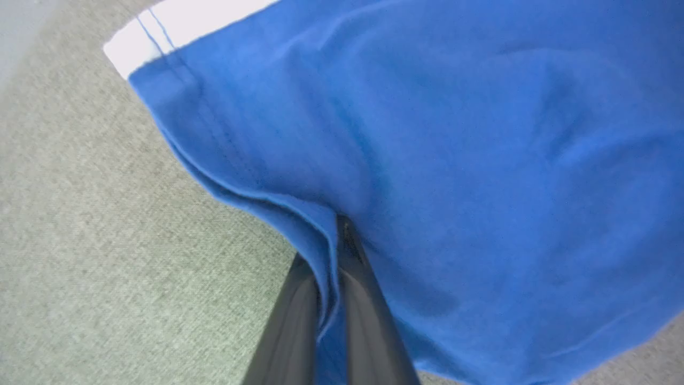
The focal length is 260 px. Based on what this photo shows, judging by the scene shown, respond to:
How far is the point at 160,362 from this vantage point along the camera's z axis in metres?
0.114

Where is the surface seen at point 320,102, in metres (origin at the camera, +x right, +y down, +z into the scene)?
(-0.008, -0.032, 0.101)

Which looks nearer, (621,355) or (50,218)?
(621,355)

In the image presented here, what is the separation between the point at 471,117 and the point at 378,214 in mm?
50

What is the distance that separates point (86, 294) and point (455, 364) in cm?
16.5

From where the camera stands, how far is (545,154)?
0.310ft

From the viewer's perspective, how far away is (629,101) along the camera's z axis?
9.1 centimetres

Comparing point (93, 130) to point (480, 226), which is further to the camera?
point (93, 130)

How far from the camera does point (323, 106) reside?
101 mm

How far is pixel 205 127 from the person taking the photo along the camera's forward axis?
0.105 m

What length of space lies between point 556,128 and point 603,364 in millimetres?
98

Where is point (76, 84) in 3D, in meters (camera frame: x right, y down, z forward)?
(-0.128, -0.049, 0.122)

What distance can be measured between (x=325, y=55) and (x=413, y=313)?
0.332 feet

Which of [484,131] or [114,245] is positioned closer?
[484,131]

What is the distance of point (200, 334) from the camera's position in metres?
0.113

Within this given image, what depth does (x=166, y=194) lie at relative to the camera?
115 millimetres

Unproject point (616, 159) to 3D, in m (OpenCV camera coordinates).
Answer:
(0.101, -0.010, 0.092)

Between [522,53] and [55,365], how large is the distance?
0.826ft

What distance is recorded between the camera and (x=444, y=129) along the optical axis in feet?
0.320

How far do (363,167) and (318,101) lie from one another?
30 mm

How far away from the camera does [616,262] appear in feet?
0.296
